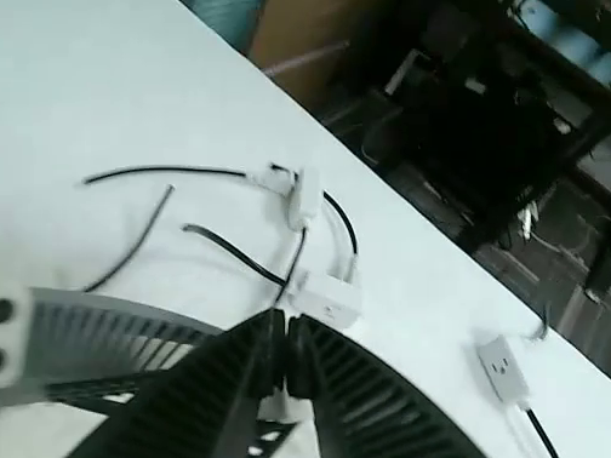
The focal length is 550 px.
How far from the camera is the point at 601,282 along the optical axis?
68.93 inches

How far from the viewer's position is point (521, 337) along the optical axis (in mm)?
473

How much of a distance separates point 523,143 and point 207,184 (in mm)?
1235

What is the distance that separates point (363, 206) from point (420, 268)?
76 millimetres

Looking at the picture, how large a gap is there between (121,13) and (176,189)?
8.70 inches

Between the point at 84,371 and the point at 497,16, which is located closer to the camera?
the point at 84,371

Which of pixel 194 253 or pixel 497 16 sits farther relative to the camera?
pixel 497 16

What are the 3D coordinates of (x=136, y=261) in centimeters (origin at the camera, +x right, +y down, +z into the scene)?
(-11.6, 2.2, 37.6)

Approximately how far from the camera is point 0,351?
125mm

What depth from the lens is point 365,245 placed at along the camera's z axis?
47.0 cm

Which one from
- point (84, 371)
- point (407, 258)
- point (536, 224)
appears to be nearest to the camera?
point (84, 371)

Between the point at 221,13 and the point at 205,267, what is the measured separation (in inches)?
32.81

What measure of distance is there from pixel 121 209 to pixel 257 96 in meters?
0.20

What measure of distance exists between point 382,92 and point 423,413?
1860 millimetres

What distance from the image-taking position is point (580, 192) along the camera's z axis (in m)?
1.97

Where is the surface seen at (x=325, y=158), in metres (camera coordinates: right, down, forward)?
(0.019, -0.068, 0.521)

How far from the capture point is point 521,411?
0.42m

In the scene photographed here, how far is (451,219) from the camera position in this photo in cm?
163.5

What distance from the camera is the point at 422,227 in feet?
1.68

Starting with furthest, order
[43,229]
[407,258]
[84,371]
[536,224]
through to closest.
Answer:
[536,224], [407,258], [43,229], [84,371]

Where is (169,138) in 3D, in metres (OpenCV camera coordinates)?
(-0.113, -0.075, 0.459)

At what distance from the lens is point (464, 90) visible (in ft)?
4.85
